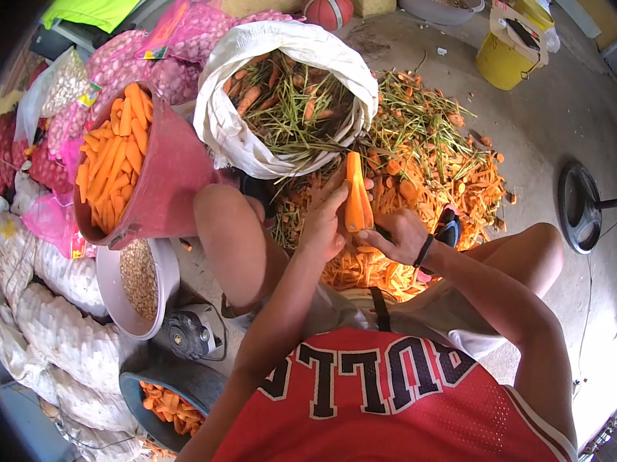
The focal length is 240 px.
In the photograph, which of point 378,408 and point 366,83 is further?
point 366,83

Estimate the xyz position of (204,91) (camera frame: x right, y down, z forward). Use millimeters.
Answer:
(-263, -343, 472)

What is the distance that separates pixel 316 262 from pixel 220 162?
0.531 meters

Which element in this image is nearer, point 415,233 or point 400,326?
point 415,233

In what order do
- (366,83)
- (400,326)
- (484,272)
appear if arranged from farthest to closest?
(366,83) > (400,326) > (484,272)

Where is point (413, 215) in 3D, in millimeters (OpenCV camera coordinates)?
(163, -25, 346)

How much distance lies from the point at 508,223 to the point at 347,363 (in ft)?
3.066

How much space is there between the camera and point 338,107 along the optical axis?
623 mm

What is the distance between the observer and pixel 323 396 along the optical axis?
0.251m

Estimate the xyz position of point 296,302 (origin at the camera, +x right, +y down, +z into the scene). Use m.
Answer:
(-0.019, 0.107, 0.348)

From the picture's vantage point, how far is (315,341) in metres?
0.343

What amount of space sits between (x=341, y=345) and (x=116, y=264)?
1306mm

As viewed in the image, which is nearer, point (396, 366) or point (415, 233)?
point (396, 366)

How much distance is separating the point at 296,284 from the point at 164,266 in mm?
713

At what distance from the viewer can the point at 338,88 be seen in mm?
614

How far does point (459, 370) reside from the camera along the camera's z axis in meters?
0.205

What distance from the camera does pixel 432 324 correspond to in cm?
34.7

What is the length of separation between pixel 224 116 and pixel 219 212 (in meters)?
0.332

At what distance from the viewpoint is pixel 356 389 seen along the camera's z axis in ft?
0.853

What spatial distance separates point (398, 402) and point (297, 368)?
5.57 inches

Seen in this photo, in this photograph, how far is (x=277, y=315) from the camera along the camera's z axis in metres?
0.338

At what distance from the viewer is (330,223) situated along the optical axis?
34.0cm

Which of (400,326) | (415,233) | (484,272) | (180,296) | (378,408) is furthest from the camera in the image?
(180,296)
